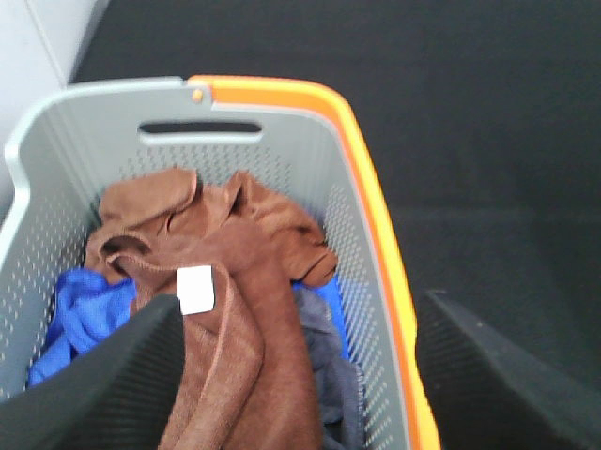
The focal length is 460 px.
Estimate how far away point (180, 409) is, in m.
0.32
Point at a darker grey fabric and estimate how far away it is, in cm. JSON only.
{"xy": [333, 384], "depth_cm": 35.3}
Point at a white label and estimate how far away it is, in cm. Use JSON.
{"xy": [195, 290], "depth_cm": 35.0}
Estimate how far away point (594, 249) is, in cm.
54.0
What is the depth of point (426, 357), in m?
0.11
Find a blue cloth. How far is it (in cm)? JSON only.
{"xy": [85, 314], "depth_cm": 36.9}
